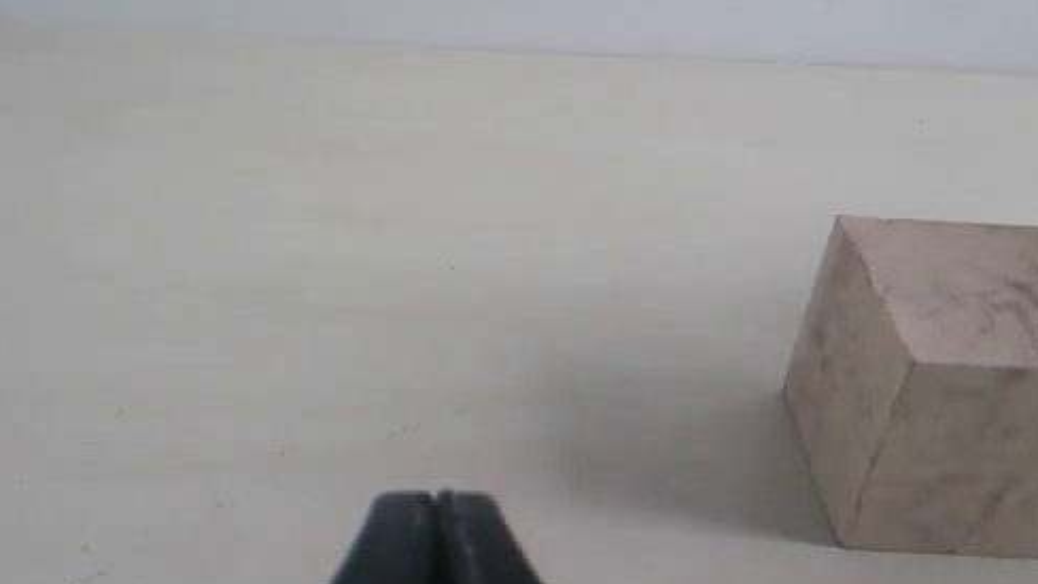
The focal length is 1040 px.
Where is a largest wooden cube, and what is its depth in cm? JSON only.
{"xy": [958, 389], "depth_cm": 29.3}
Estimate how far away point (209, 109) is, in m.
0.59
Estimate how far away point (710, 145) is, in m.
0.56
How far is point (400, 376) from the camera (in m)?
0.40
